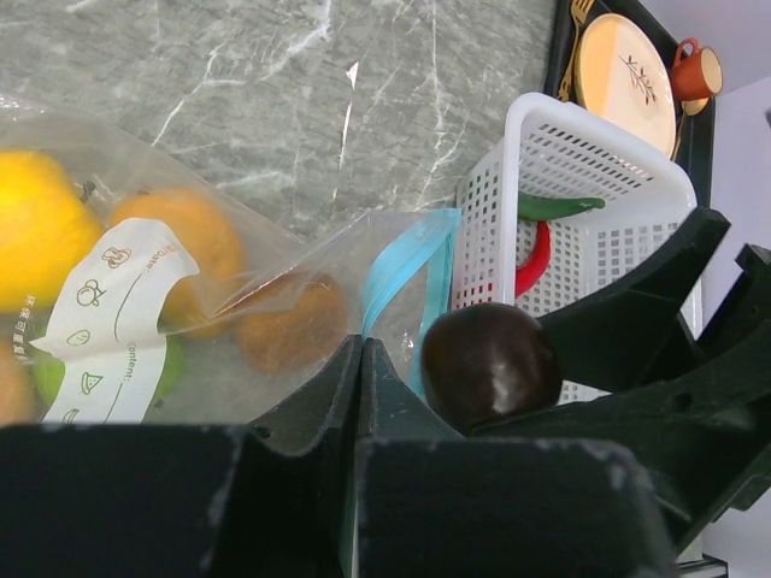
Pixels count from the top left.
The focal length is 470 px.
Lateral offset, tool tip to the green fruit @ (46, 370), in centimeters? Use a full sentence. Compared with the fingertips, the green fruit @ (46, 370) sits off to the side by 15.8 centimeters left.
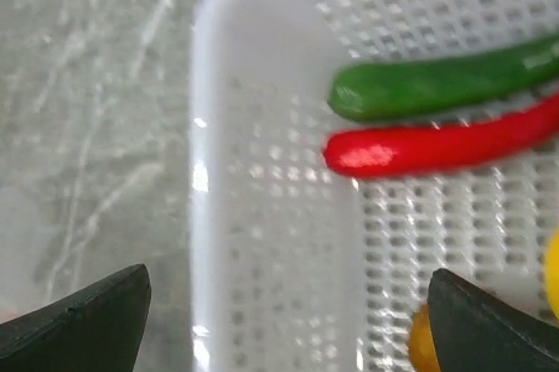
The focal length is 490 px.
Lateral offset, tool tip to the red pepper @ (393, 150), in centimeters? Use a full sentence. Compared with the fingertips, the red pepper @ (393, 150) sits off to the side by 5.2 centimeters right.
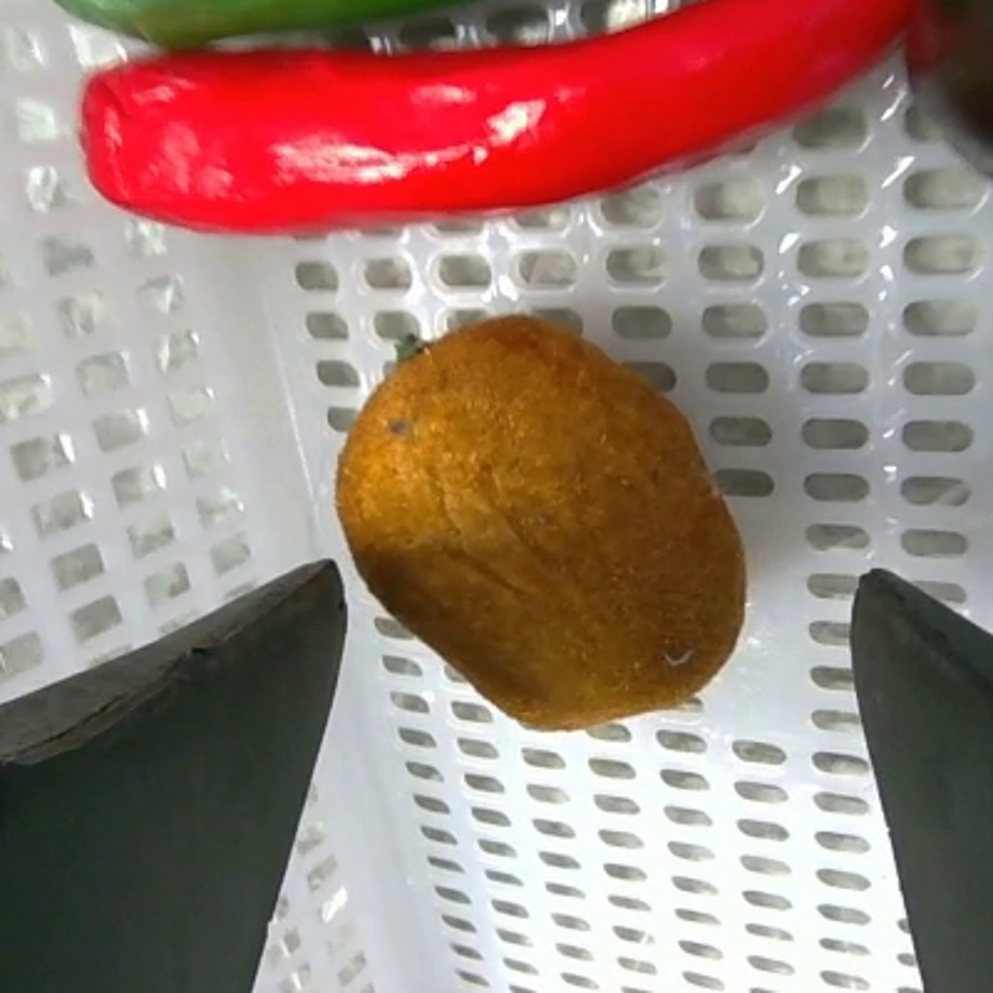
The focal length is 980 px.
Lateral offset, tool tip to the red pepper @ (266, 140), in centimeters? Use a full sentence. Compared with the fingertips, the red pepper @ (266, 140) sits off to the side by 4.6 centimeters left.
